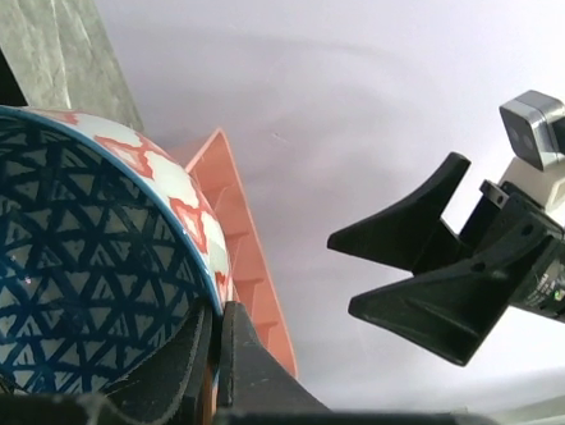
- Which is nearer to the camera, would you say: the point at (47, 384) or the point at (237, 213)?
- It looks like the point at (47, 384) is nearer.
